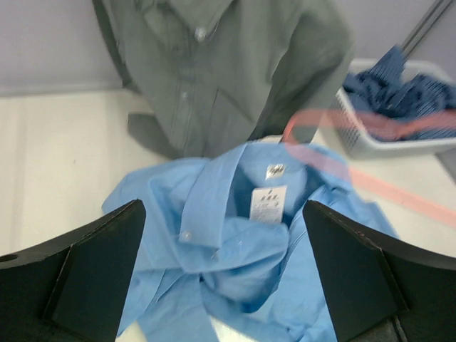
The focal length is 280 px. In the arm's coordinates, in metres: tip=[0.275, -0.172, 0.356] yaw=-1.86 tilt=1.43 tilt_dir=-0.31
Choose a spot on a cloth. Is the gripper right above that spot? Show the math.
Cloth: pixel (224, 69)
Spot straight below the gripper: (193, 295)
Offset right in the image ~ 0.007 m
Offset up in the image ~ 0.225 m
Image right, in the arm's axes = (cos(yaw), sin(yaw)) = (cos(-1.86), sin(-1.86)) = (-0.285, -0.958)
Image up, in the arm's axes = (-sin(yaw), cos(yaw)) = (0.958, -0.285)
Move = offset right * image right + offset up * image up = 0.007 * (-0.285, -0.958) + 0.225 * (0.958, -0.285) = (0.214, -0.071) m
Target = tip + move = (0.275, -0.172) + (0.214, -0.071) = (0.489, -0.243) m
Length of the move = sqrt(0.214**2 + (-0.071)**2) = 0.225 m
Lined up (within 0.02 m)? 0.225 >= 0.02, so no
